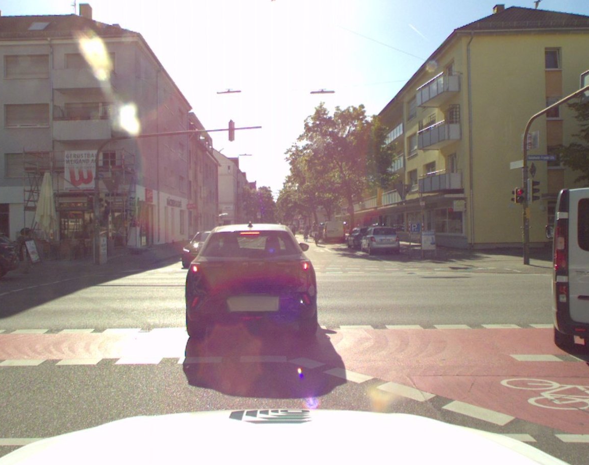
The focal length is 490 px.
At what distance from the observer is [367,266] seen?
18521mm

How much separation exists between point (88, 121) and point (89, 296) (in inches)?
725

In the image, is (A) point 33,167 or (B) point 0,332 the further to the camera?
(A) point 33,167

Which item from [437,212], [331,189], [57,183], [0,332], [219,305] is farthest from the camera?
[331,189]

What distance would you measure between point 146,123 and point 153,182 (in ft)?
12.6

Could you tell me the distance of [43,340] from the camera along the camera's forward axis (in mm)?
6390

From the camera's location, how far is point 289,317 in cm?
667

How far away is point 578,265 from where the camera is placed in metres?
5.58

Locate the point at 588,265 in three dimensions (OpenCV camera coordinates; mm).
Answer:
(3141, 348, 5528)

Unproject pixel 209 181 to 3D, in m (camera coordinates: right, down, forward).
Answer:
(-10.30, -5.98, 57.82)

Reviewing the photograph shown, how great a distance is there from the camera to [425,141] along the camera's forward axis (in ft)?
102

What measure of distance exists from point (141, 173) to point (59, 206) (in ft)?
16.4

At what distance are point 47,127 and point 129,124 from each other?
476 centimetres

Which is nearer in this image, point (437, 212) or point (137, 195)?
point (137, 195)

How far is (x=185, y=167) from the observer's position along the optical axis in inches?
1650

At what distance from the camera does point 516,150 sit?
28172mm

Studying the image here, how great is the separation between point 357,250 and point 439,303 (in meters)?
21.4

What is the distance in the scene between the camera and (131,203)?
27183 mm

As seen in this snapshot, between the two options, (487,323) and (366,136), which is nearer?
(487,323)

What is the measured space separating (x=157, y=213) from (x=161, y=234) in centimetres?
168

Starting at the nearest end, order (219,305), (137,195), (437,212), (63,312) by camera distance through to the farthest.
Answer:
(219,305) → (63,312) → (137,195) → (437,212)

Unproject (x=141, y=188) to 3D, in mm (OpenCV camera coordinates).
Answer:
(-9063, -2520, 28181)

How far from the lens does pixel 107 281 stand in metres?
13.2
